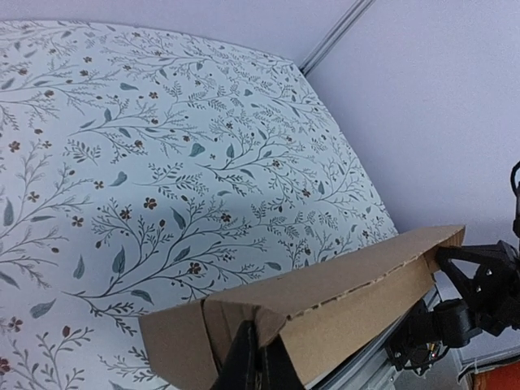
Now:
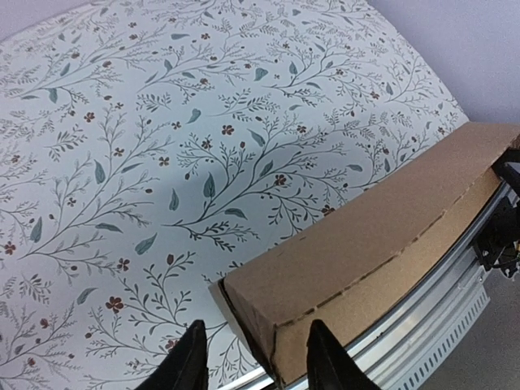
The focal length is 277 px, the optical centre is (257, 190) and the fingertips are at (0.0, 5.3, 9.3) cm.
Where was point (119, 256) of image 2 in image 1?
[12, 314]
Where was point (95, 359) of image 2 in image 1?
out of view
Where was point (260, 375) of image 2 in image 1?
out of view
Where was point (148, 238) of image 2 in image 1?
[45, 302]
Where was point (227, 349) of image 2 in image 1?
out of view
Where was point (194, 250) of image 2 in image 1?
[93, 327]
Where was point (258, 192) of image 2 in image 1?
[170, 277]
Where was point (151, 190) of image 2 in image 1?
[57, 250]
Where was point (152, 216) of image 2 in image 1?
[53, 279]
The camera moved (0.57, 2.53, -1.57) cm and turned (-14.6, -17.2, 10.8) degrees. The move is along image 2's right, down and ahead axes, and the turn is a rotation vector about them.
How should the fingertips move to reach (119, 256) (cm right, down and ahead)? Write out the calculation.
Match in image 1: (12, 314)
Lens distortion: too large to triangulate
Depth ~ 27.7 cm
Right of the camera ~ -15.3 cm
Down from the camera ~ 7.3 cm
From the fingertips = (right, down, depth) - fingertips = (-15.3, 7.3, 27.7) - (0.0, 5.3, 9.3) = (-15.3, 2.0, 18.4) cm
Would the fingertips close on that exact spot? no
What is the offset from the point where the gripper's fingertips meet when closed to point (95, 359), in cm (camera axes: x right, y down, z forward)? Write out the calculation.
Match in image 1: out of view, so can't triangulate
Depth ~ 22.9 cm
Right of the camera ~ -17.7 cm
Down from the camera ~ 18.5 cm
From the fingertips = (right, down, depth) - fingertips = (-17.7, 18.5, 22.9) - (0.0, 5.3, 9.3) = (-17.7, 13.2, 13.6) cm
Would the fingertips close on that exact spot? no
